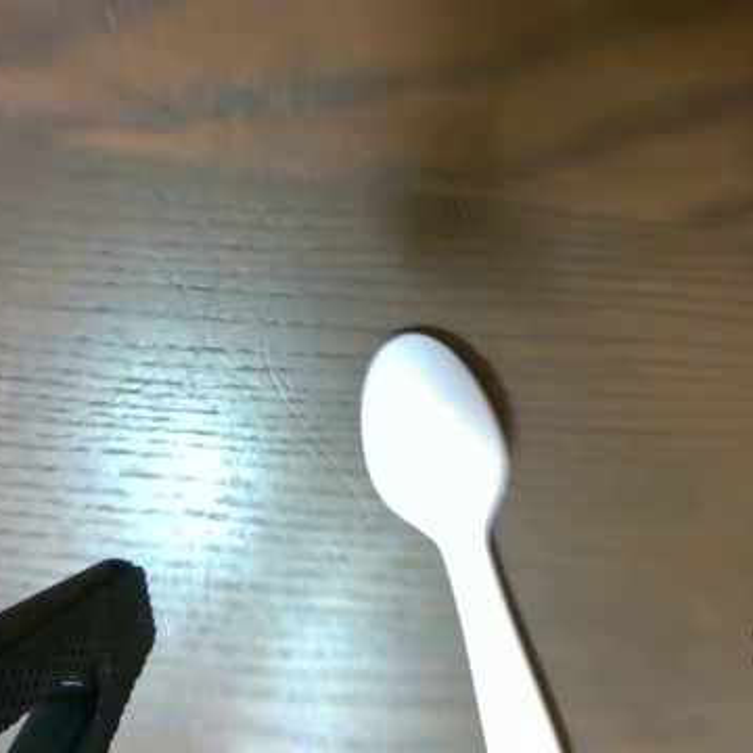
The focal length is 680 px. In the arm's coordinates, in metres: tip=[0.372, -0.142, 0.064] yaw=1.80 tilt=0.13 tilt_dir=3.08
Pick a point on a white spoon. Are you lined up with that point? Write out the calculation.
White spoon: at (434, 440)
Spot straight below the gripper: (437, 430)
Error right in the picture ≈ -0.002 m
Error up in the picture ≈ -0.003 m
Picture right, in the arm's axes = (cos(yaw), sin(yaw)) = (cos(1.80), sin(1.80)) = (-0.227, 0.974)
Picture up, in the arm's axes = (-sin(yaw), cos(yaw)) = (-0.974, -0.227)
Move = error right × picture right + error up × picture up = -0.002 × (-0.227, 0.974) + (-0.003) × (-0.974, -0.227) = (0.003, -0.001) m
Target = tip + move = (0.372, -0.142) + (0.003, -0.001) = (0.375, -0.143) m
Length of the move = √(0.003² + (-0.001)²) = 0.003 m
Lined up (within 0.02 m)? 0.003 < 0.02, so yes
